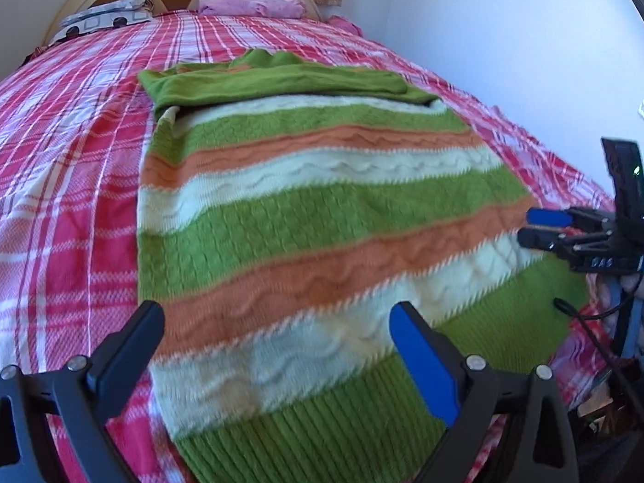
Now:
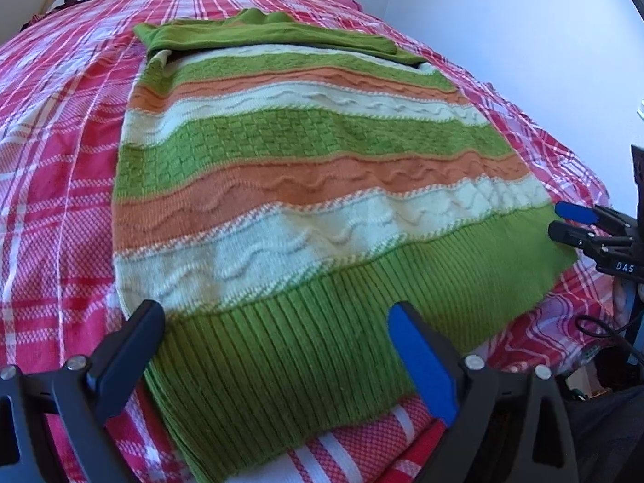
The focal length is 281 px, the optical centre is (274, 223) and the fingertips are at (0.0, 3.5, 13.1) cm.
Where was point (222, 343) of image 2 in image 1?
[265, 444]
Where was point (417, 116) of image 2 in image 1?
[436, 173]
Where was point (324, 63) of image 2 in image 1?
[340, 120]
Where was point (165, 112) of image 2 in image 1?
[180, 187]
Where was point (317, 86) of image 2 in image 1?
[337, 152]
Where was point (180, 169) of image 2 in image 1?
[205, 267]
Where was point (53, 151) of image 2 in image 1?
[66, 234]
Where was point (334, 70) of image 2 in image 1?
[352, 128]
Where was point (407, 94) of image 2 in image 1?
[424, 145]
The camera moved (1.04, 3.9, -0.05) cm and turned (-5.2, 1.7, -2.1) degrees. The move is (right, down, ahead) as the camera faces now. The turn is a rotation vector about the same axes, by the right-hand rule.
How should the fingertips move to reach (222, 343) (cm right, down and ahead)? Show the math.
Same point in image 1: (265, 444)
Lens distortion: too large to triangulate
Estimated depth: about 10.3 cm
Right of the camera: about -2.1 cm
Down from the camera: about 4.8 cm
From the fingertips = (right, down, depth) - fingertips = (-2.1, 4.8, 10.3) - (0.0, 3.5, 13.1) = (-2.1, 1.3, -2.8) cm
If I closed now, would that point be between the fingertips? maybe
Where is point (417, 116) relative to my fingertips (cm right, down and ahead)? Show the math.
Same point in image 1: (436, 173)
Lens distortion: too large to triangulate
Estimated depth: about 22.3 cm
Right of the camera: about 13.3 cm
Down from the camera: about -10.0 cm
From the fingertips = (right, down, depth) - fingertips = (13.3, -10.0, 22.3) - (0.0, 3.5, 13.1) = (13.3, -13.5, 9.2) cm
If I closed now, would that point be between the fingertips? no
